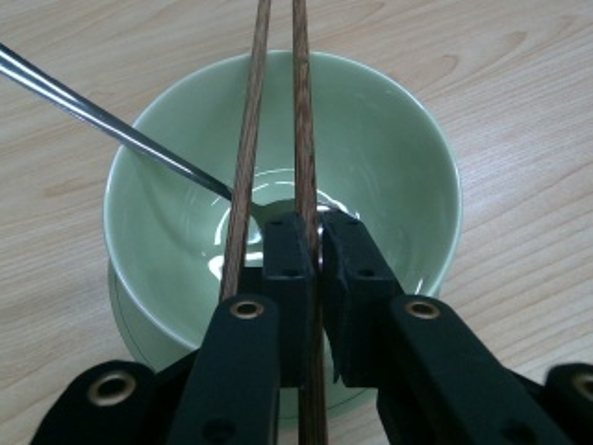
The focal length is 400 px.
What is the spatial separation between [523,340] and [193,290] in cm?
14.7

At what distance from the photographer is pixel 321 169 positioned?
0.642 feet

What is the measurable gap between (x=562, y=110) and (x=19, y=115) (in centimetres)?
32.3

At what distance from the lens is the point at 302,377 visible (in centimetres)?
8.0

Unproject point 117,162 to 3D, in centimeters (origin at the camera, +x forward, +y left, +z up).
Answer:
(13.9, 6.4, 2.1)

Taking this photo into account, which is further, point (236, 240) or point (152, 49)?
point (152, 49)

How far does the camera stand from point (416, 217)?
0.515ft

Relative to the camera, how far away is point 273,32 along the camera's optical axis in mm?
266

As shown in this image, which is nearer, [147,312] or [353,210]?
[147,312]

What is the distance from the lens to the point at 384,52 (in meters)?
0.258

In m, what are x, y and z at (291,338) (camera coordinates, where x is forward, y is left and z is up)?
(0.079, 0.001, -0.023)

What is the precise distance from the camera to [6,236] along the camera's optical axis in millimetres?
203

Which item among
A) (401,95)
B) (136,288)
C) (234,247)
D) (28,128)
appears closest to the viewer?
(234,247)

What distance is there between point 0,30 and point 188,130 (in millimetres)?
216

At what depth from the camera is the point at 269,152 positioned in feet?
0.637

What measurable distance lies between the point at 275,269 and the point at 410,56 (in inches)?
8.75

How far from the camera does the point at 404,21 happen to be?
0.270 meters

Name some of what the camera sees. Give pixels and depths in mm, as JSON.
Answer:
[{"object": "pale green bowl", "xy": [378, 158], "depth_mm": 173}, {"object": "brown chopstick", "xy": [302, 112], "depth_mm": 117}, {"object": "metal spoon", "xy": [45, 88], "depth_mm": 126}]
